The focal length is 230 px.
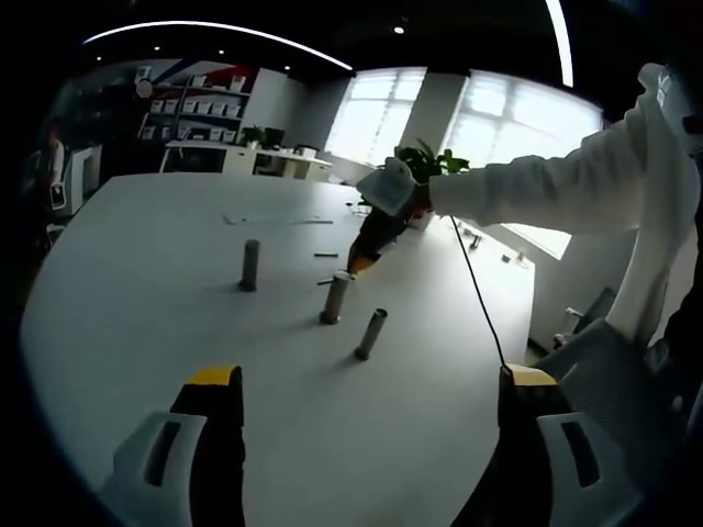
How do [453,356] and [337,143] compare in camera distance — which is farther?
[337,143]

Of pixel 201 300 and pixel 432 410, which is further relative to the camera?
pixel 201 300

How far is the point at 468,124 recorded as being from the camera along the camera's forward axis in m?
2.225

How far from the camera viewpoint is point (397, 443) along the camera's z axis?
0.160m

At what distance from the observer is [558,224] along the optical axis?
23.9cm

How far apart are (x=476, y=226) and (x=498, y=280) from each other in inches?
74.40

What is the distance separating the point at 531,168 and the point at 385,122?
364.9 cm

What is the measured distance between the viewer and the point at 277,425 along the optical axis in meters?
0.143

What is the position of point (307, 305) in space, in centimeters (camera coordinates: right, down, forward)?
(-7.6, 4.9, 29.2)

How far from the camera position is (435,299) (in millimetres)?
425

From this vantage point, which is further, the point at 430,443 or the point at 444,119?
the point at 444,119

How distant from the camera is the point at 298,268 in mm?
365

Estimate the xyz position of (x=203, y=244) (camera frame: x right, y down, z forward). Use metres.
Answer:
(-0.274, -0.039, 0.323)

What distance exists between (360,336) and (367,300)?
0.273 ft

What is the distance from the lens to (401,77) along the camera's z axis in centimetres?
282.3

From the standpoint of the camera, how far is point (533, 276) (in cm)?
105.7

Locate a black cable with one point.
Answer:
(479,295)

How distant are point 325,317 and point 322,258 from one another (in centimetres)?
16.9
